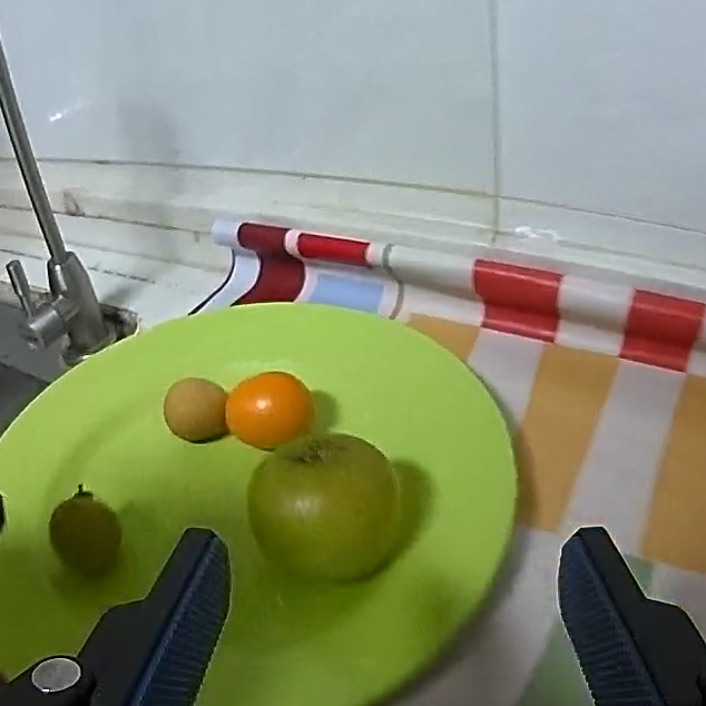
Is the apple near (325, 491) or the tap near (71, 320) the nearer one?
The apple is closest.
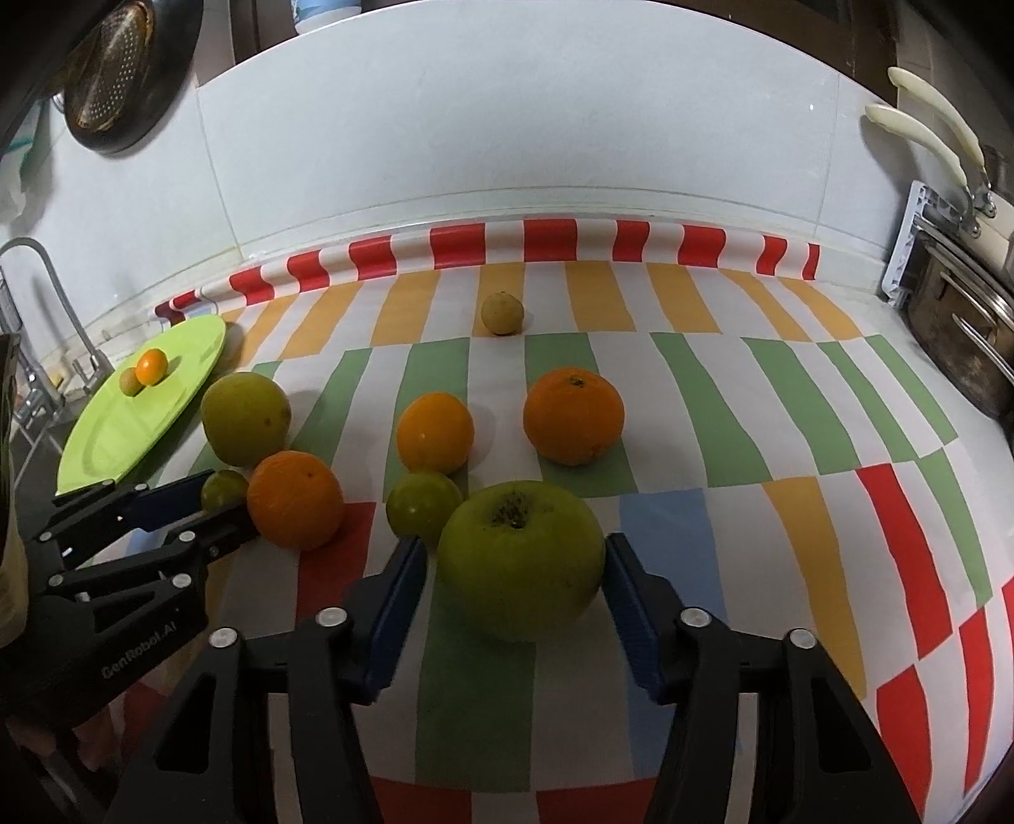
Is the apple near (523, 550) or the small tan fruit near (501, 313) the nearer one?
The apple is closest.
